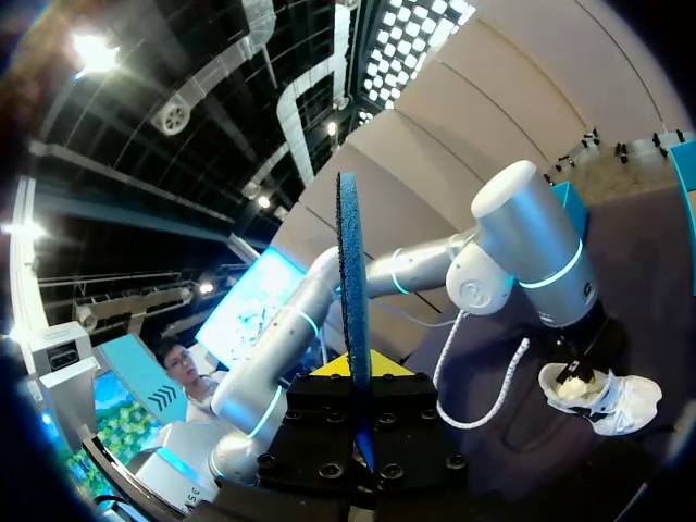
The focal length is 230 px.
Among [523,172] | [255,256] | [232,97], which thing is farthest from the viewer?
[255,256]

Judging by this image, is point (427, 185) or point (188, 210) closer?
point (427, 185)

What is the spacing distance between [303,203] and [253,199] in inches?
190.86

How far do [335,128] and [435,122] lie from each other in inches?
190.91

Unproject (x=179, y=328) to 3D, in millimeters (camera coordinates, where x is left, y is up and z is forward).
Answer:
(5272, -1764, 4862)

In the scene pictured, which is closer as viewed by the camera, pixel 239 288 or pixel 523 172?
pixel 523 172

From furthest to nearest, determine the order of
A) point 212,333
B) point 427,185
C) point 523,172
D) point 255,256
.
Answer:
point 255,256
point 427,185
point 212,333
point 523,172

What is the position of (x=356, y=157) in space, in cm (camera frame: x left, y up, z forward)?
(6.1, 94.3, 179.8)

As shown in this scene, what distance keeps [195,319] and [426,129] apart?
7.403m

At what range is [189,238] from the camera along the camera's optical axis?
4.642 metres

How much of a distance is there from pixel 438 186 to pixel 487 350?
1676 millimetres

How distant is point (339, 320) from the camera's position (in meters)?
2.056

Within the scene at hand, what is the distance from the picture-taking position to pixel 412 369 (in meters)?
0.886

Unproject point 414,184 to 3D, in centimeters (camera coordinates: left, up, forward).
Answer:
(-44.1, 71.3, 184.0)

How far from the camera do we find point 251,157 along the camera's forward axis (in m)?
4.892

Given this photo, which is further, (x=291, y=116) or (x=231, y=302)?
(x=291, y=116)

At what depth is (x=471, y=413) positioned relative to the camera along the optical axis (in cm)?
47.6

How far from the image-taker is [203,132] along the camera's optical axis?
3.219 m

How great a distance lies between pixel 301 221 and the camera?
1.964 metres

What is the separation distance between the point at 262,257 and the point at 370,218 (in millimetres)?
969

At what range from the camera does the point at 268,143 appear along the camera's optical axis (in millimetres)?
5095

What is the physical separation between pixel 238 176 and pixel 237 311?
5.182 metres

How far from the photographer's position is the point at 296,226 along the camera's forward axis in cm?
197.9
